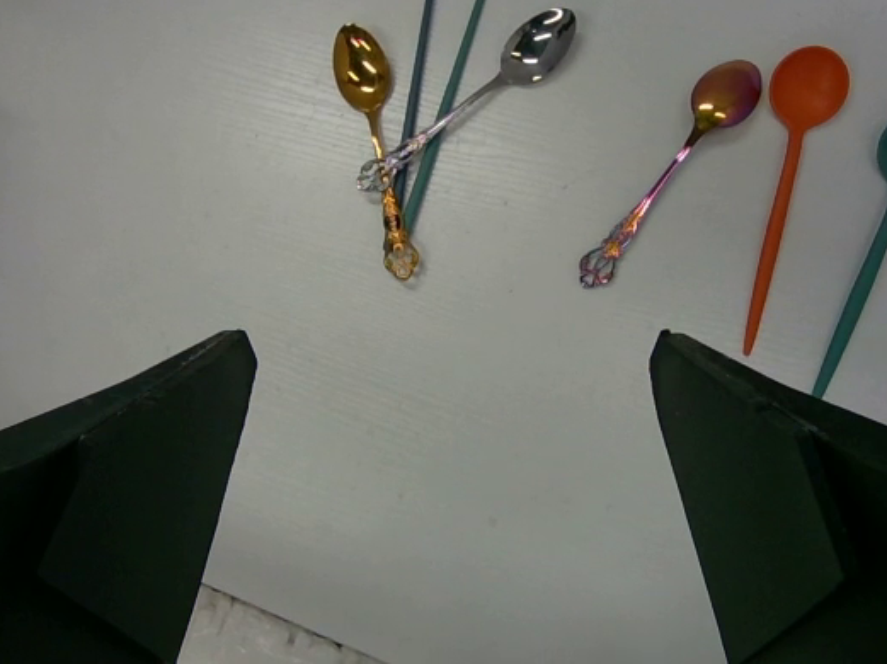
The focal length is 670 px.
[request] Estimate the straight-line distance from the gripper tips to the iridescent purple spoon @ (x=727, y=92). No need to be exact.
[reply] 0.30 m
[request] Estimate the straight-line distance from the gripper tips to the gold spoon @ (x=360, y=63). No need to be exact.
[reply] 0.30 m
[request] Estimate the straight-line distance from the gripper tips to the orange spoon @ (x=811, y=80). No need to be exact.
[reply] 0.32 m
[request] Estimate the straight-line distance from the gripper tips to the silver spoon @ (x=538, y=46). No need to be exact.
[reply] 0.29 m
